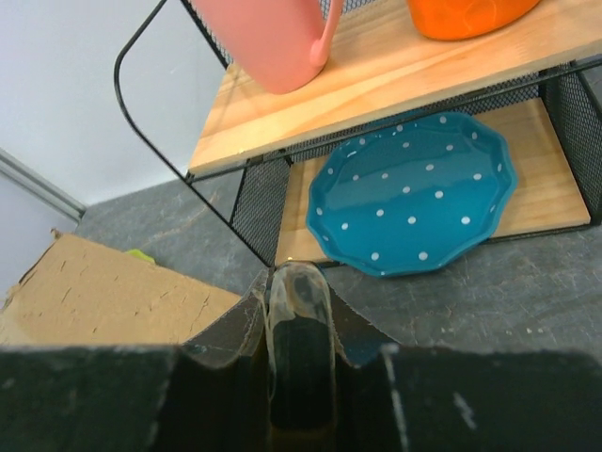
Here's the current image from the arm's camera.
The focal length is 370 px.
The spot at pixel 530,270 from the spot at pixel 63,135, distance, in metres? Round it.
Estimated: 0.69 metres.
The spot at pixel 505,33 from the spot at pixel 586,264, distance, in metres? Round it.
Estimated: 0.19 metres.
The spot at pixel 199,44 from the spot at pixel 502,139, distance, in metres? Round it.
Estimated: 0.37 metres.
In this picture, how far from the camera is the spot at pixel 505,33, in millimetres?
Roughly 217 millimetres from the viewpoint.
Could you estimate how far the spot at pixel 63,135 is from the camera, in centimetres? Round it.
About 62 centimetres.
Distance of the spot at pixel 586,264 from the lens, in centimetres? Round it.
28 centimetres or so.
